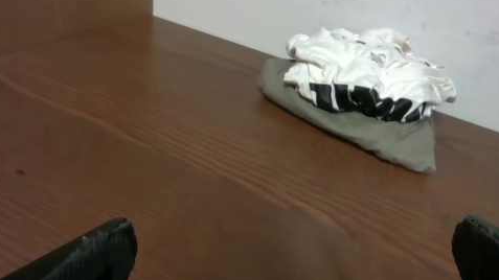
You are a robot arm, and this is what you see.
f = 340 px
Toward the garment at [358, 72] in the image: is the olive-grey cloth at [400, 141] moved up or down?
Up.
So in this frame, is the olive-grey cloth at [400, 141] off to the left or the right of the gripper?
Right.
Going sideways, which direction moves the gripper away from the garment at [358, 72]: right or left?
Left.
